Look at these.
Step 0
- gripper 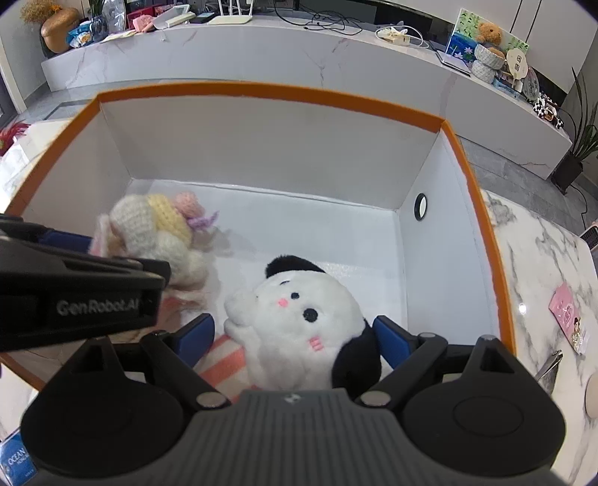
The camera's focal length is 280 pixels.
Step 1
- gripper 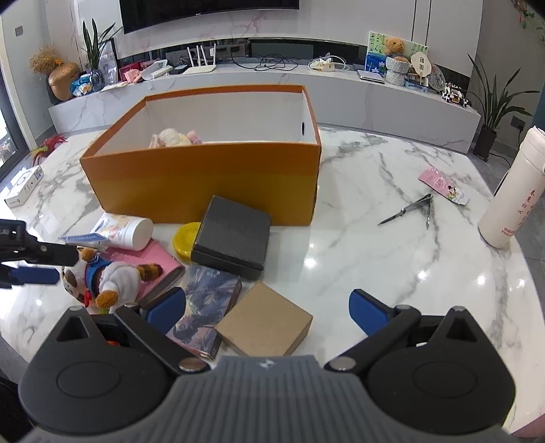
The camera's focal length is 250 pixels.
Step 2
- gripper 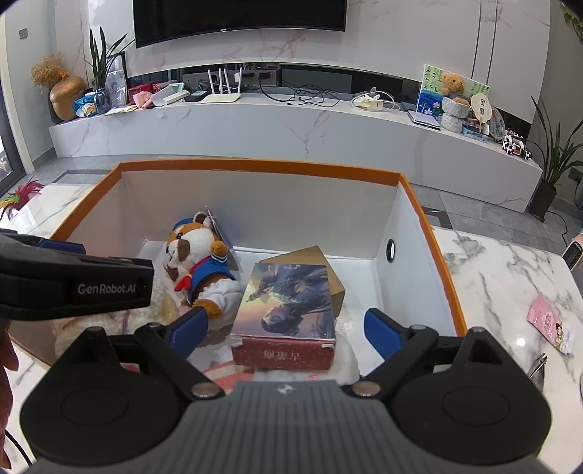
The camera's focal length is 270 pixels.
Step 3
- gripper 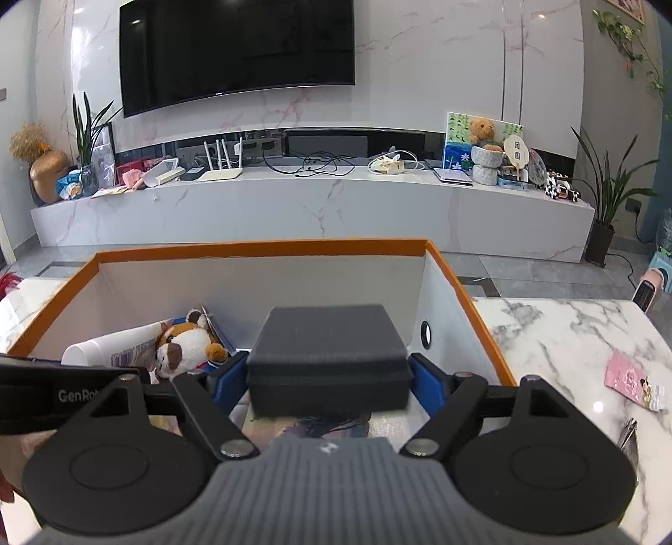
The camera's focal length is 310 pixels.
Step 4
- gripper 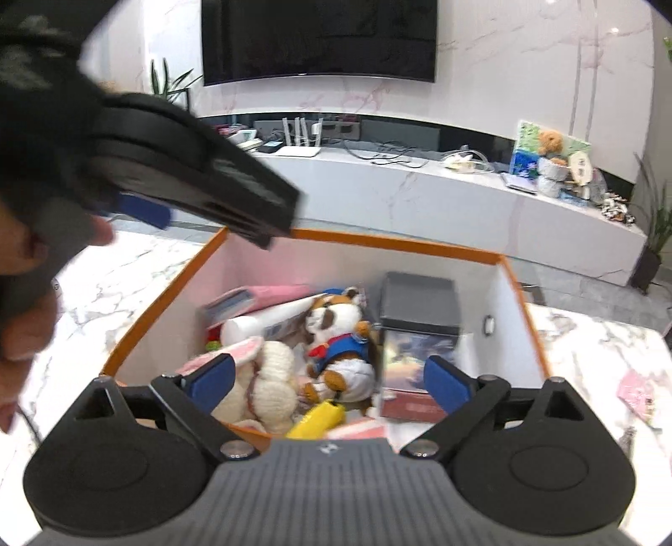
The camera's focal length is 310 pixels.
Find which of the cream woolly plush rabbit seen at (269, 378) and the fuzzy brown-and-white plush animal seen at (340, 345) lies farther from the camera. The fuzzy brown-and-white plush animal
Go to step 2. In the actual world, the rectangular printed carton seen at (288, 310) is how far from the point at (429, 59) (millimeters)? Approx. 1477 mm
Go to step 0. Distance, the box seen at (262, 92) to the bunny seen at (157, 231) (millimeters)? Approx. 120 mm
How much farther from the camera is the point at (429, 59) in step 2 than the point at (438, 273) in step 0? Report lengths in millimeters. 826 mm
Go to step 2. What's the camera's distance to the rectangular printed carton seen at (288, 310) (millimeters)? Approx. 158 mm
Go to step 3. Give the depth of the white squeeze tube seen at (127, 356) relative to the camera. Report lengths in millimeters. Approx. 179 mm
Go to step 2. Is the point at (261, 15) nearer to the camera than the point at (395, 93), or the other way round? The point at (261, 15)
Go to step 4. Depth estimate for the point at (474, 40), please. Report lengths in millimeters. Approx. 973 mm
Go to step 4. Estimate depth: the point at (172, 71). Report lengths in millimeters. Approx. 1414 mm
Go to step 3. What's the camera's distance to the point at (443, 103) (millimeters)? Approx. 1189 mm
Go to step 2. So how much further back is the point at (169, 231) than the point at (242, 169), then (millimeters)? Approx. 61 mm
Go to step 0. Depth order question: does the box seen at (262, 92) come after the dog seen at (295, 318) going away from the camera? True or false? True
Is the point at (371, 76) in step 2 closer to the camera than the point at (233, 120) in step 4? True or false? True
